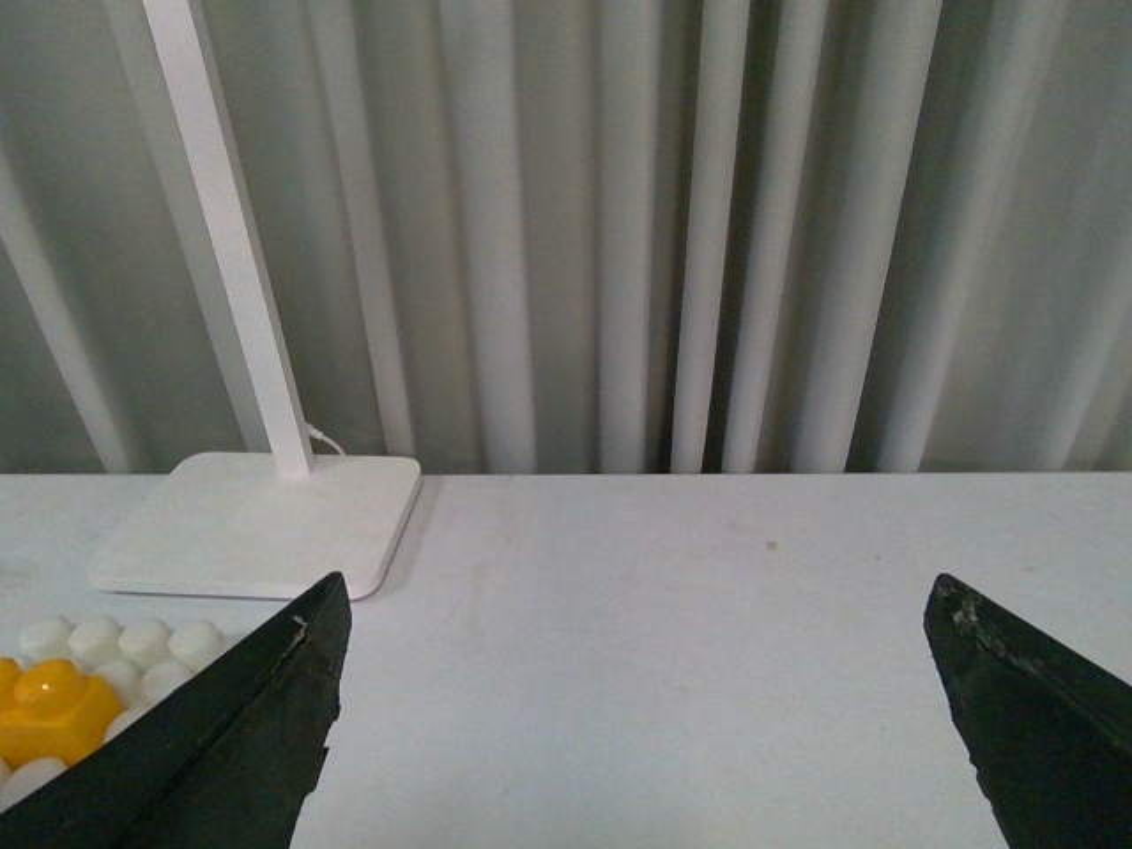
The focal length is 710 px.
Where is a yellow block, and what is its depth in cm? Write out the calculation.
Pixel: (57, 708)
Edge pixels: (61, 658), (61, 757)
Apparent size = 757 - 658 = 99 px
Actual size ~ 4.8 cm
Distance = focal length * actual size / apparent size = 710 * 4.8 / 99 = 34.4 cm
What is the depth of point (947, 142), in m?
0.503
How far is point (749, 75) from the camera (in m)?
0.499
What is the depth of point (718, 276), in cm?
54.3
